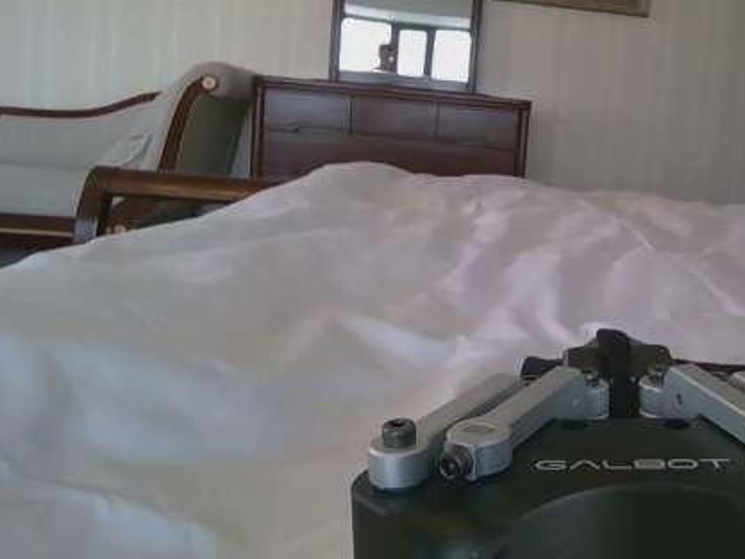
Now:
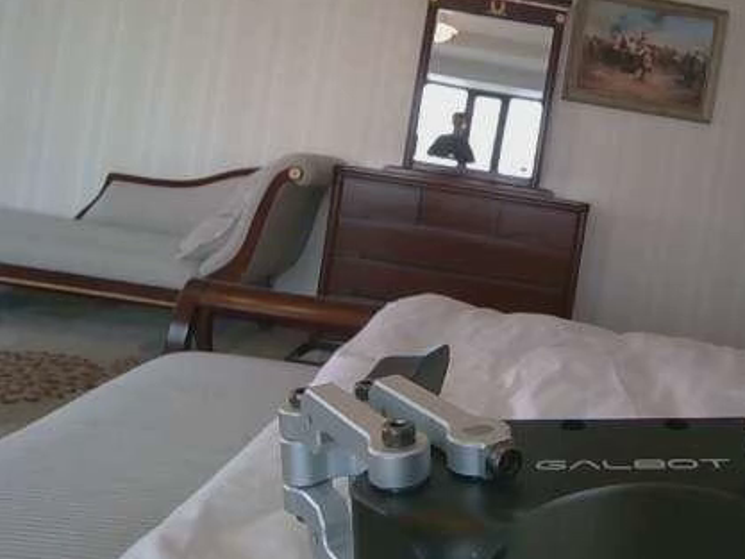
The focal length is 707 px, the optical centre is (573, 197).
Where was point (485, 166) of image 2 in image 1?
[416, 76]
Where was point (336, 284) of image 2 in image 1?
hidden
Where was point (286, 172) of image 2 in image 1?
[199, 82]
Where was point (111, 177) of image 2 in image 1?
[0, 112]
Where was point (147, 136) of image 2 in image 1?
[35, 64]
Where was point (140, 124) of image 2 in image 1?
[25, 50]
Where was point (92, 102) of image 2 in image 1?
out of view
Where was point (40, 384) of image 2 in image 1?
out of view
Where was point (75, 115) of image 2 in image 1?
out of view
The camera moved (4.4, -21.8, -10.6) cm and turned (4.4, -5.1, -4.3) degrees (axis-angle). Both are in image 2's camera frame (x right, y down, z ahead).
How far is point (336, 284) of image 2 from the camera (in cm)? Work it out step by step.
In image 1: hidden, so can't triangulate
Depth by eye ≈ 314.6 cm
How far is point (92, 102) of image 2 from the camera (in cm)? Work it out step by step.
In image 1: out of view, so can't triangulate
Depth by eye ≈ 348.4 cm
